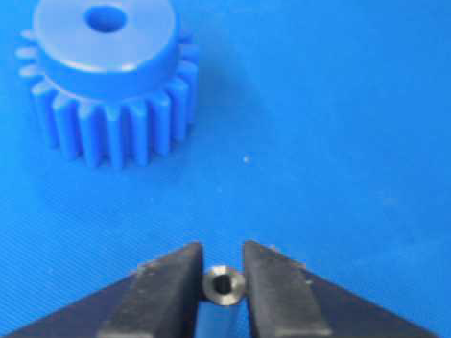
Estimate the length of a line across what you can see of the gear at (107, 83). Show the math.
Actual size ≈ 6.0 cm
Edge pixels: (27, 83), (197, 83)
Size in the image = 197 - 27 = 170 px
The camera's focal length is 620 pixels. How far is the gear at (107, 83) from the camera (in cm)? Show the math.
Depth = focal length * actual size / size in the image = 620 * 6.0 / 170 = 21.9 cm
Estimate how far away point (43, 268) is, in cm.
21.0
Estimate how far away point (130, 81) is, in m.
0.206
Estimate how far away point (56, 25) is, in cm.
20.8
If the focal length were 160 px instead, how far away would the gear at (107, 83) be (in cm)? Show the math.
Depth = focal length * actual size / size in the image = 160 * 6.0 / 170 = 5.6 cm
